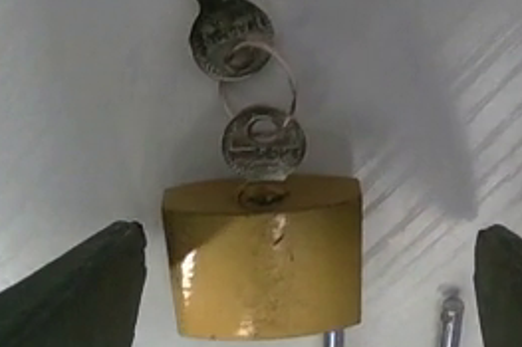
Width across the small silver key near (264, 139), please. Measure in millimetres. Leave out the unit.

15

